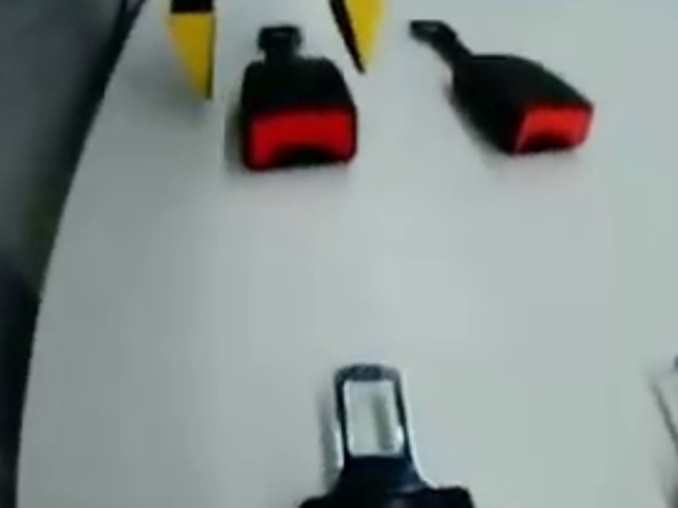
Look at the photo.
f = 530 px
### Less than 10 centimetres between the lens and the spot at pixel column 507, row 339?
No.

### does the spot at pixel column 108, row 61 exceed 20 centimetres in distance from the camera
Yes.

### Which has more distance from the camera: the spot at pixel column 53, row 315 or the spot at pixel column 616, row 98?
The spot at pixel column 616, row 98.

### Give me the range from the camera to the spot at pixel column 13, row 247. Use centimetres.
Approx. 21.3 centimetres.

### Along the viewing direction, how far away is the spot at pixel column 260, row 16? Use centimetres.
Approx. 35.4 centimetres.

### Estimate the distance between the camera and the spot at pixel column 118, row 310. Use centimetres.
Approx. 18.3 centimetres.

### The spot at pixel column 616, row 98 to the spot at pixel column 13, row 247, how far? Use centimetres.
Approx. 36.3 centimetres.

